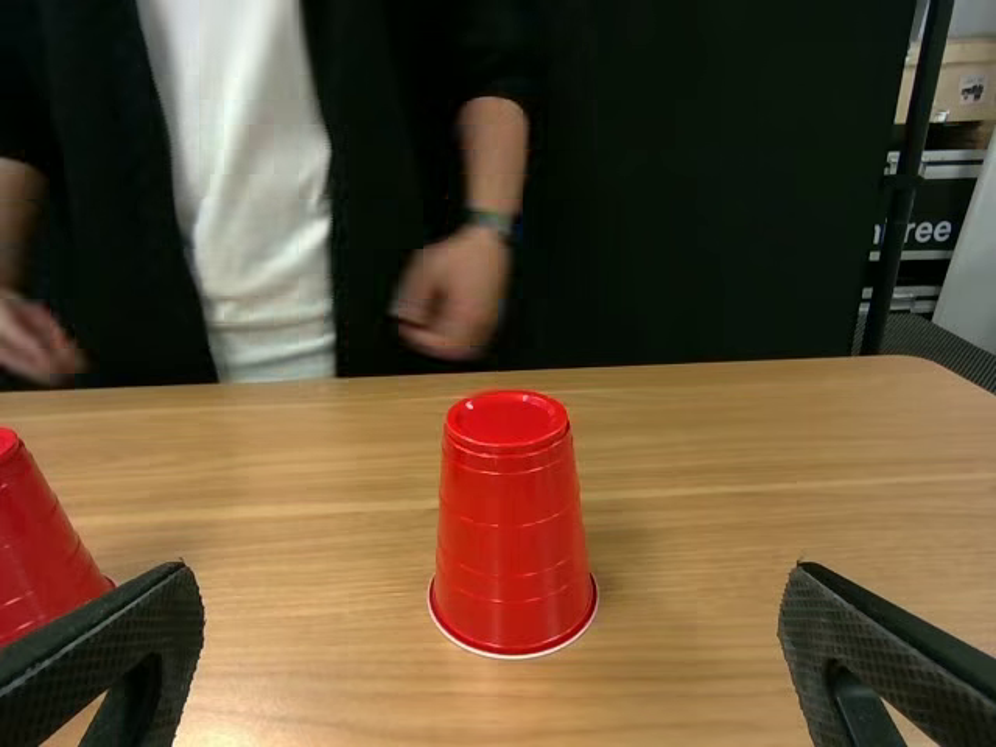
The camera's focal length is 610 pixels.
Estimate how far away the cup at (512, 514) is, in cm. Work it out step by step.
True span ≈ 13.6 cm
Edges: (512, 391), (512, 657)
Span in pixels = 657 - 391 = 266 px
Distance = focal length * true span / span in pixels = 610 * 13.6 / 266 = 31.2 cm
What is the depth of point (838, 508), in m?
0.405
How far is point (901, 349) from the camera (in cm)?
163.6
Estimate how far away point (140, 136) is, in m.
0.591
